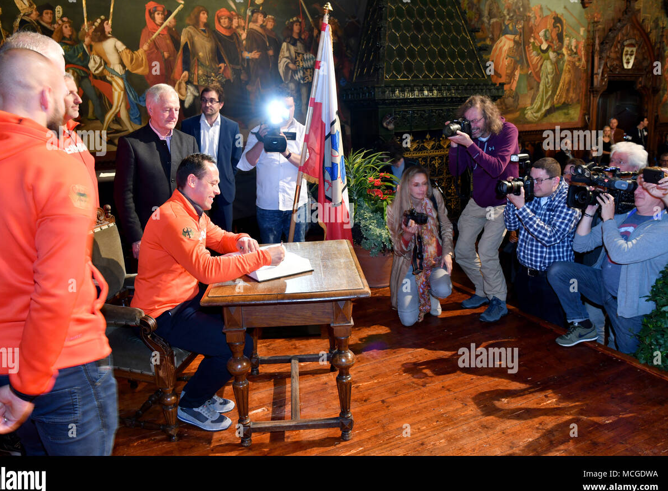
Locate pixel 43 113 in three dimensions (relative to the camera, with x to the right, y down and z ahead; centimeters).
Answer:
(-87, -39, 150)

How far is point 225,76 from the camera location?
7.26 meters

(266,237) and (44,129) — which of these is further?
(266,237)

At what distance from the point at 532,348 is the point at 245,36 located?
5752 mm

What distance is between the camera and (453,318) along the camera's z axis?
15.2ft

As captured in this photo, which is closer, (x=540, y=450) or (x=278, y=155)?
(x=540, y=450)

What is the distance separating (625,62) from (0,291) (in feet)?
43.0

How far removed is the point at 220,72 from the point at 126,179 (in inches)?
160

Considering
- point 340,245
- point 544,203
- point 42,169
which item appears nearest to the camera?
point 42,169

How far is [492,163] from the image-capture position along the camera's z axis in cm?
442

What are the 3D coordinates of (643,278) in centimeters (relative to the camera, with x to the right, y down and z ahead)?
(207, 22, 348)

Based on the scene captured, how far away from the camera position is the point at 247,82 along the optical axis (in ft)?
24.3

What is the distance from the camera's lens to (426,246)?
15.0 ft

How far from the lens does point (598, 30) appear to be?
10863 millimetres

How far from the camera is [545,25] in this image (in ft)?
33.9

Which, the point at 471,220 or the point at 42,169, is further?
the point at 471,220

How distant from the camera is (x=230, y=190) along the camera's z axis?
4.46 metres

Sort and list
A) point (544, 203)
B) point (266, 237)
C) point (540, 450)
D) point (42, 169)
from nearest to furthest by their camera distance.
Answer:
1. point (42, 169)
2. point (540, 450)
3. point (544, 203)
4. point (266, 237)

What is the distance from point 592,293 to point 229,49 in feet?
18.7

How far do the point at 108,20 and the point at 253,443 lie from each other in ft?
19.2

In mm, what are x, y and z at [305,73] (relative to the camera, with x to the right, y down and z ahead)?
(-434, -2620, 7754)

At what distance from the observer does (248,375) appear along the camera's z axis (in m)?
3.68

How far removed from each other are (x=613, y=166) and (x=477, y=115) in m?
1.23
